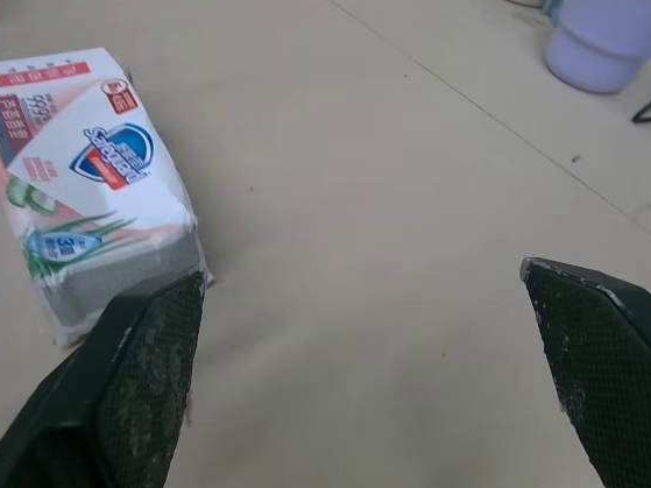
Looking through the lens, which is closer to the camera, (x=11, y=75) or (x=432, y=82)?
(x=11, y=75)

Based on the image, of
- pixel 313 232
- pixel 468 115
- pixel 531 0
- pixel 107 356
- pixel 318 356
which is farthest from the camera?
pixel 531 0

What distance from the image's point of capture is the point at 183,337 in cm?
8.7

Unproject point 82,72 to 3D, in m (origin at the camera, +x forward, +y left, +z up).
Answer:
(0.190, 0.102, 0.072)

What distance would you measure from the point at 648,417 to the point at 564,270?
30 millimetres

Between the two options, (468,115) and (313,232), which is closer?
(313,232)

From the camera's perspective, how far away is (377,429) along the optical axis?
0.15 metres

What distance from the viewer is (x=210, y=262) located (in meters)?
0.18

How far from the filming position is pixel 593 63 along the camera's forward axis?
305 mm

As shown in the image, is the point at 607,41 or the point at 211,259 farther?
the point at 607,41

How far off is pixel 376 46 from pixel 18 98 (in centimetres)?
22.6

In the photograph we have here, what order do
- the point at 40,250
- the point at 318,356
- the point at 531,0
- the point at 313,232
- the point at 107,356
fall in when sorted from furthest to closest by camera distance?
1. the point at 531,0
2. the point at 313,232
3. the point at 318,356
4. the point at 40,250
5. the point at 107,356

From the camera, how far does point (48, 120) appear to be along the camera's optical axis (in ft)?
0.56

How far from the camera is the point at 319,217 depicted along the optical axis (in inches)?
8.11

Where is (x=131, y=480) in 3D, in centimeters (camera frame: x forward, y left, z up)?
(6.4, 2.7, -3.3)

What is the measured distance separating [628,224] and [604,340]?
20.2 cm

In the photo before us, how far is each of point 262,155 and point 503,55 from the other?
226 millimetres

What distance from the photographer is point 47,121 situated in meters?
0.17

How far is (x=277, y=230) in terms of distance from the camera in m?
0.20

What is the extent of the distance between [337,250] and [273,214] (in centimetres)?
3.3

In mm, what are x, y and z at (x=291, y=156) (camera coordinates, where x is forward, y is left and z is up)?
(229, 17, 44)

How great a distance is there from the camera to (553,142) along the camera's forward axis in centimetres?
27.4
